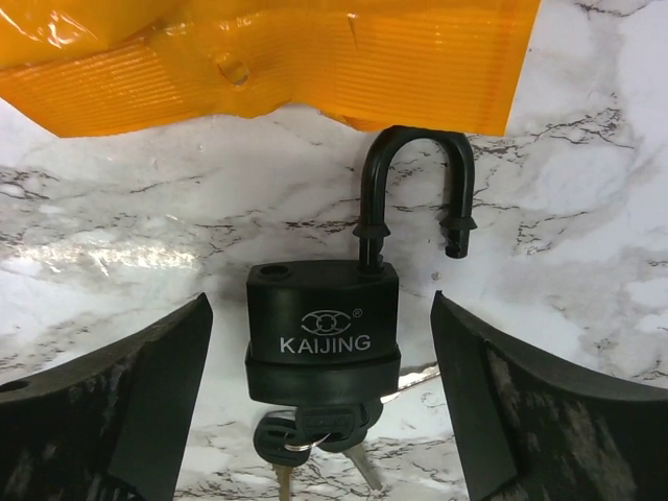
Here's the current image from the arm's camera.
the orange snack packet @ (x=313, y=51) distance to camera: 8.9 cm
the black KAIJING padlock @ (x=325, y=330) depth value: 14.0 cm
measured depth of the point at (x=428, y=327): 17.5 cm
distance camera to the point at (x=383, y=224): 14.2 cm
